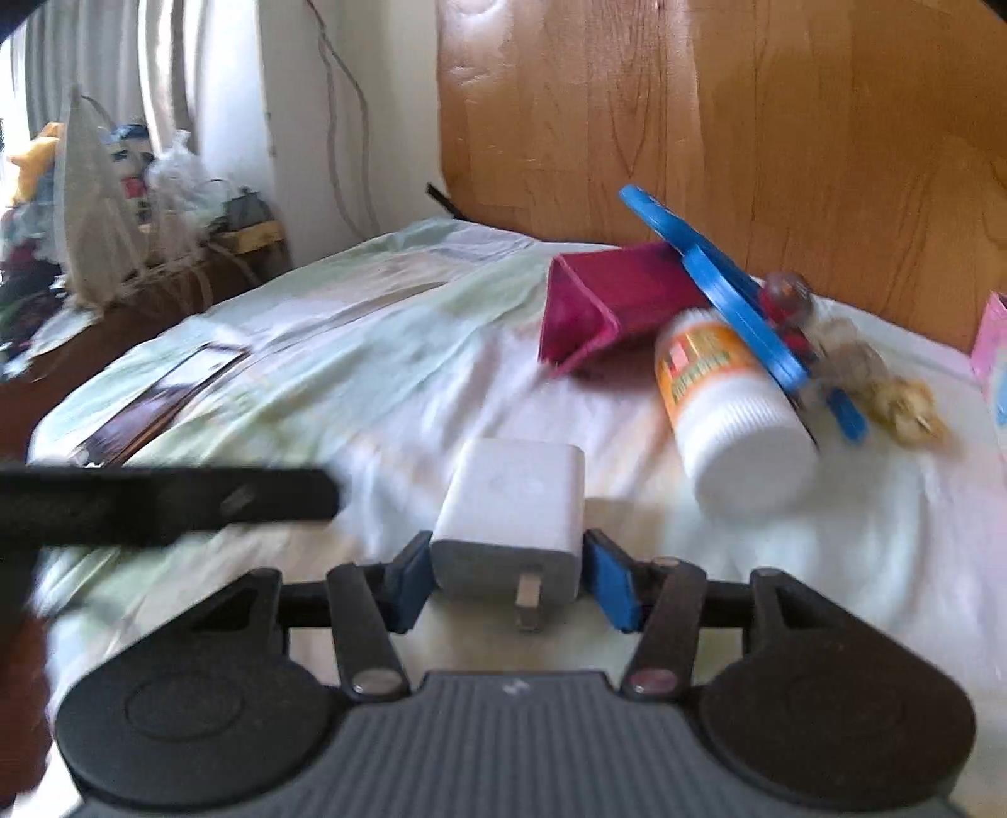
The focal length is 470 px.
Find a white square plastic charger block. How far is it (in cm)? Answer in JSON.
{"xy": [508, 526], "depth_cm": 12.3}
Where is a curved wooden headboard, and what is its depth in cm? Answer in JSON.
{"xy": [834, 140], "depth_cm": 27.3}
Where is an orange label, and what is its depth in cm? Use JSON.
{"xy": [700, 353], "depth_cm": 18.8}
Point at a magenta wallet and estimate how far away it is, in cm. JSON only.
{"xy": [610, 296], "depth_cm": 21.2}
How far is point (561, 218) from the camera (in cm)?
50.4
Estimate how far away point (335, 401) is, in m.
0.26
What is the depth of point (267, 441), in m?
0.23
